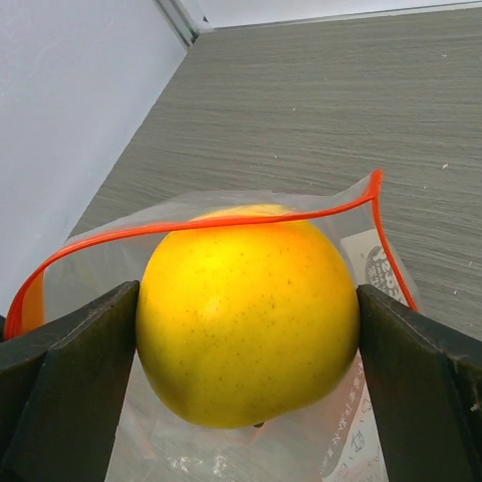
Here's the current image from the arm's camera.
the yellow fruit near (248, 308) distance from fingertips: 1.4 in.
